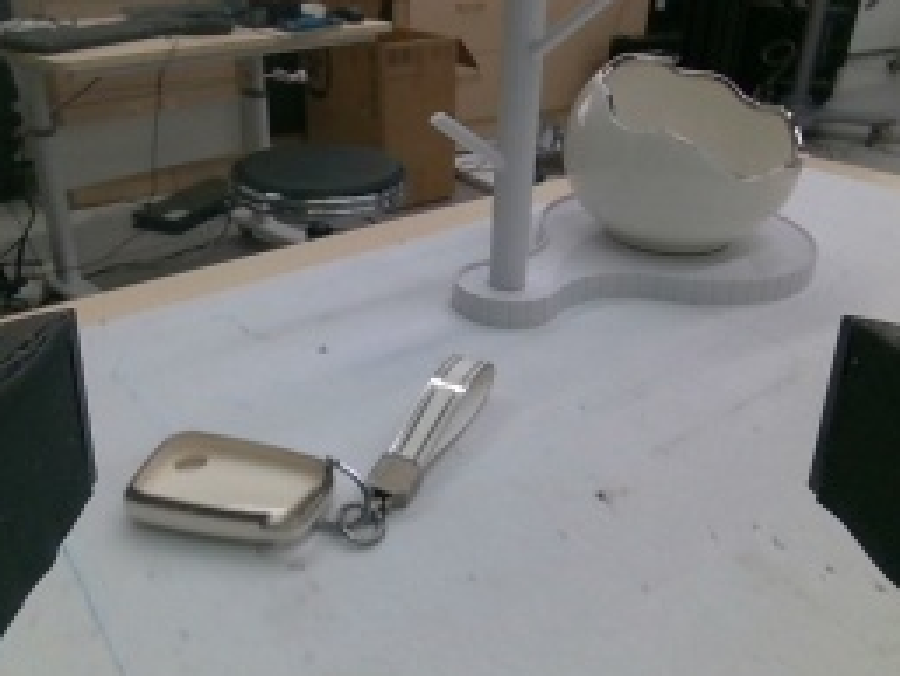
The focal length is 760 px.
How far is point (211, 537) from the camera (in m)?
0.26
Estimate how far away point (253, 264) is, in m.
0.52
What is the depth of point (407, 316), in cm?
41.1
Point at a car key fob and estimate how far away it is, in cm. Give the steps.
Position in the image: (222, 485)
Edges: (137, 473), (327, 504)
Size in the image = √((327 - 137)² + (504 - 473)²) = 193 px
True size ≈ 6.9 cm
Distance from the camera = focal length × true size / size in the image = 760 × 6.9 / 193 = 27.2 cm
